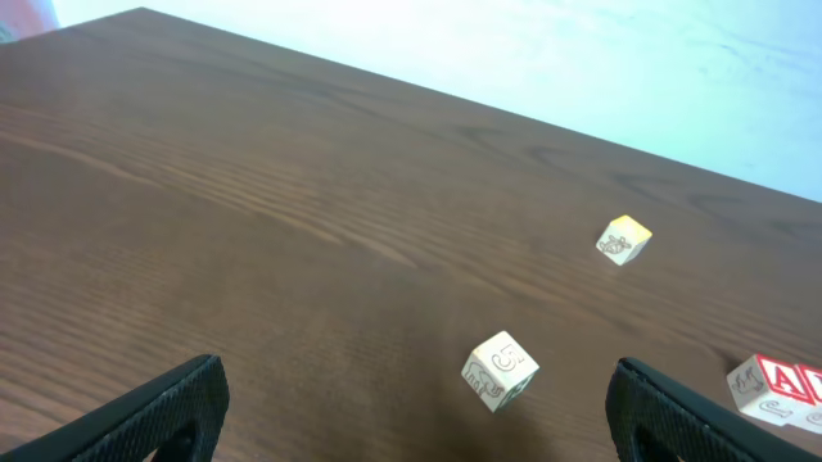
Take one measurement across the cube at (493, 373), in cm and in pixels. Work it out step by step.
Physical size ≈ 3.9 cm
Endpoints: (474, 390), (523, 350)
Size in the image = sqrt((523 - 474)^2 + (390 - 350)^2) = 63 px
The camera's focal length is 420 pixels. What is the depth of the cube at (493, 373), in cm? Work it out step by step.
Distance = focal length * physical size / size in the image = 420 * 3.9 / 63 = 26.0 cm
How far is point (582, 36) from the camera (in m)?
0.54
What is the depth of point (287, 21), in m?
0.60
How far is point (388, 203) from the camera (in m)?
0.38
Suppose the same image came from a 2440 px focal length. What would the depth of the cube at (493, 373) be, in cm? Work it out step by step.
Distance = focal length * physical size / size in the image = 2440 * 3.9 / 63 = 151.0 cm
